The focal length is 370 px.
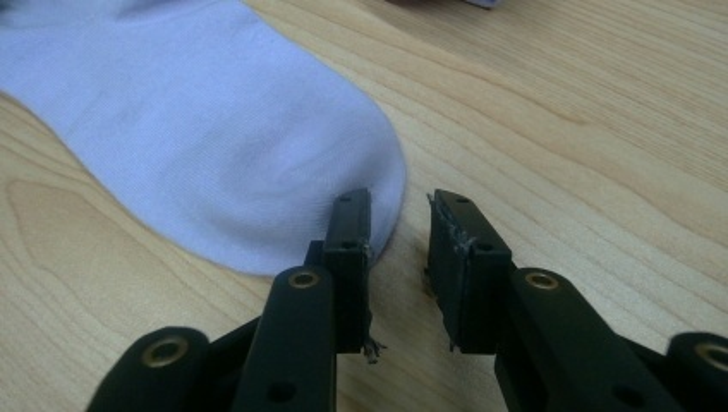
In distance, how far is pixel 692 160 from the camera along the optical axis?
0.12 metres

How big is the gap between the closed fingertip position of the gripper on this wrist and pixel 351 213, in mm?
28

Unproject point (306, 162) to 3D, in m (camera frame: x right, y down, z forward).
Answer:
(-0.018, -0.014, 0.119)

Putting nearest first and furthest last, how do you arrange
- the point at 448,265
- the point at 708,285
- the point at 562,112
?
the point at 448,265, the point at 708,285, the point at 562,112

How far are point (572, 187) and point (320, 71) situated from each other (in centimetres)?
9.5

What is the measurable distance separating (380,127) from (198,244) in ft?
0.23

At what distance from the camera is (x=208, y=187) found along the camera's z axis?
0.379ft

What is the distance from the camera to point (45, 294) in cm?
10.8

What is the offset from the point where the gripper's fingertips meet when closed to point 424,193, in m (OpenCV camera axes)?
(0.011, -0.011, 0.008)

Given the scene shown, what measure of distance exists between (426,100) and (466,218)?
68mm

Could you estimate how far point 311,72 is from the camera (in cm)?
13.4

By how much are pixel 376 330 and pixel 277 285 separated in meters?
0.04

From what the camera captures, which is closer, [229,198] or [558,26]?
[229,198]

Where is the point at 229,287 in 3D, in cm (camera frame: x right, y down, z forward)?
(-3.9, 2.4, 10.9)

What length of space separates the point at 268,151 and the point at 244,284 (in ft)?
0.14

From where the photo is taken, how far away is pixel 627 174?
12.3cm

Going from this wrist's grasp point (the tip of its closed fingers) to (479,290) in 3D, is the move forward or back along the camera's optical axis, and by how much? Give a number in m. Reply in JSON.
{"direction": "back", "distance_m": 0.040}

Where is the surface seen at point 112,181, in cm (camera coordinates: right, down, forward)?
(-8.1, -0.8, 12.0)

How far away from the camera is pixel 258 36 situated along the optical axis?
14.0cm

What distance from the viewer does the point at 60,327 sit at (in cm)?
10.5

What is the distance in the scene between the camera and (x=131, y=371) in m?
0.06

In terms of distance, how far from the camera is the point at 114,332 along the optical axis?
104 millimetres

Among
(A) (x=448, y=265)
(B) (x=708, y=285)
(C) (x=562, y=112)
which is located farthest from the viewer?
(C) (x=562, y=112)

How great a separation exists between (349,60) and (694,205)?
126 mm

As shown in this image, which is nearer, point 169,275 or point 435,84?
point 169,275

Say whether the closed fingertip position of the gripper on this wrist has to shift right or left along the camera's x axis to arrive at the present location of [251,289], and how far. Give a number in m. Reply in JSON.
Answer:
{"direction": "left", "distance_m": 0.041}

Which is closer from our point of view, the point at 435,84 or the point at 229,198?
the point at 229,198
